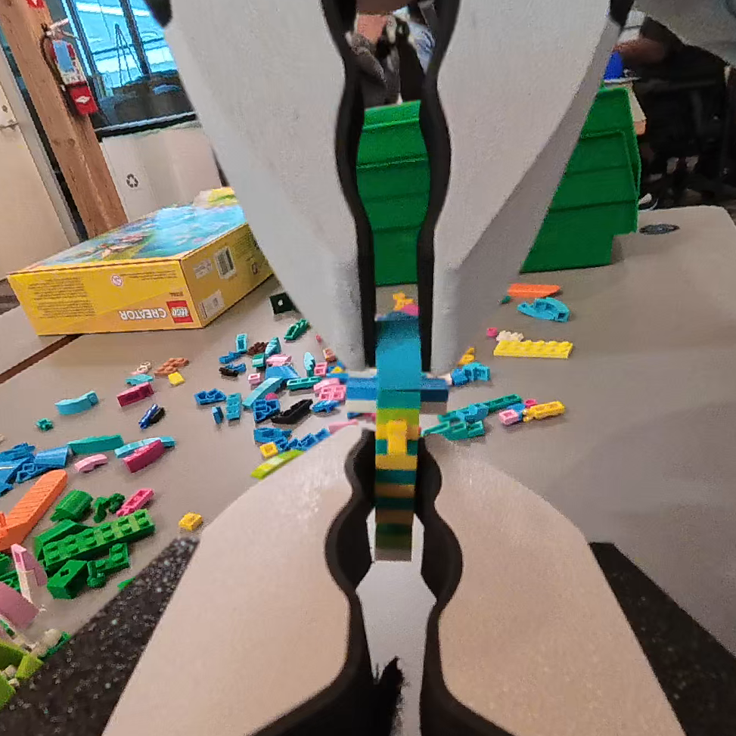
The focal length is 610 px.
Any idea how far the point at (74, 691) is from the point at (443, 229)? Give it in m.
about 0.079 meters
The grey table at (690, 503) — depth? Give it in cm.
about 24.2 centimeters
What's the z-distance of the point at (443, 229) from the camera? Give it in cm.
about 9.7 centimeters
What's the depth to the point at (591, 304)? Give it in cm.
about 46.0 centimeters
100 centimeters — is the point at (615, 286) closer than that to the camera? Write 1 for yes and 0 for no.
1
